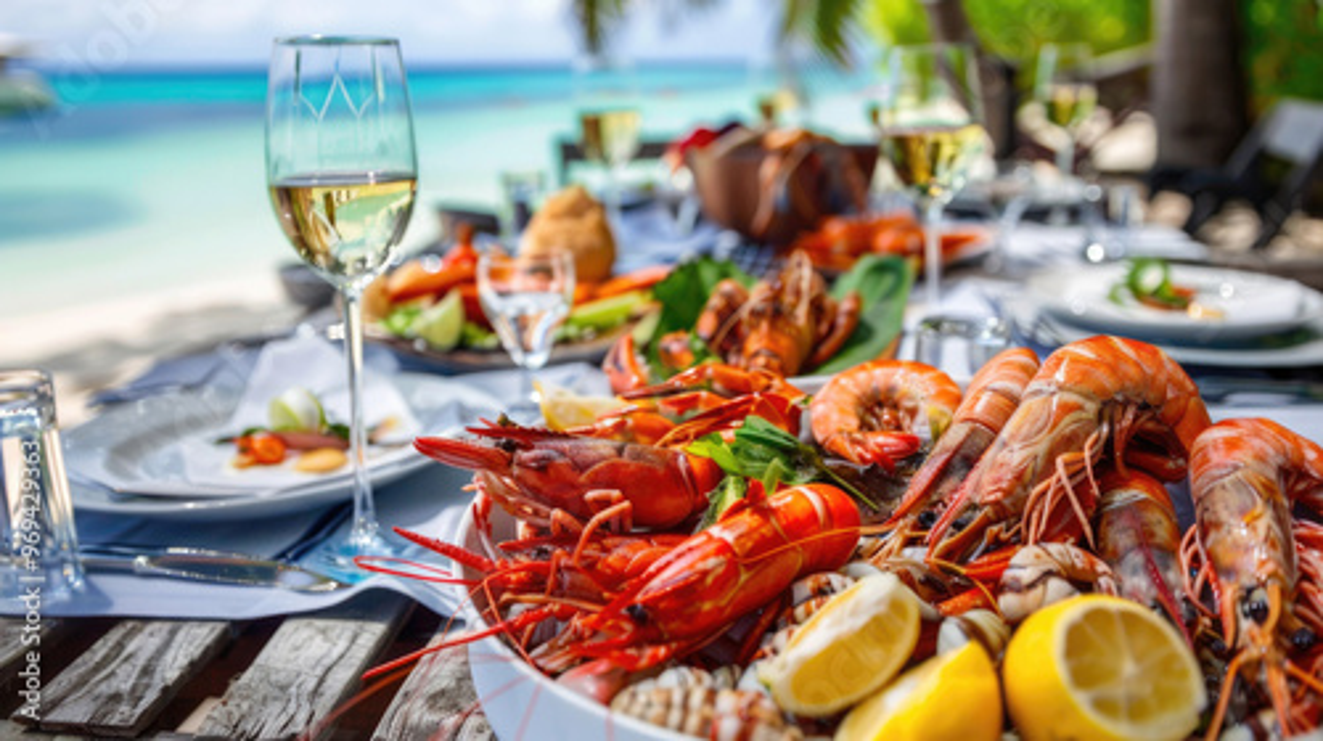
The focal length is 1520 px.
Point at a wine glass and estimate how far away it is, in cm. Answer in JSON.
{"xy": [342, 202], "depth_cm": 67.6}
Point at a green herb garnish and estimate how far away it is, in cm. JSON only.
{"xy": [763, 464], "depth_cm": 63.2}
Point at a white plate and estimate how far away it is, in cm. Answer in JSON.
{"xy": [213, 416], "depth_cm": 82.6}
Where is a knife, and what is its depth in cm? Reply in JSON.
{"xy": [207, 567], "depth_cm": 66.4}
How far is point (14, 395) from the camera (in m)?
0.65
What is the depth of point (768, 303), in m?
0.86
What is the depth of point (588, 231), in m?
1.20
